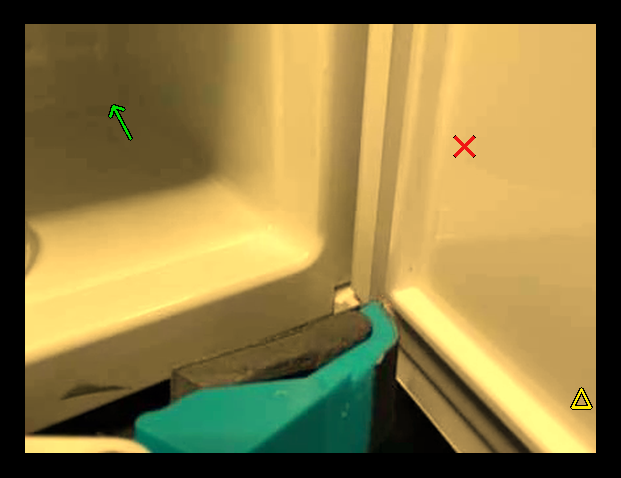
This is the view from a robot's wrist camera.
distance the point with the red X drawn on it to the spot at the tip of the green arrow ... 327 millimetres
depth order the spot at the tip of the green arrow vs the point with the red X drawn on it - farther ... the spot at the tip of the green arrow
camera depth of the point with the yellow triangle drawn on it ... 160 millimetres
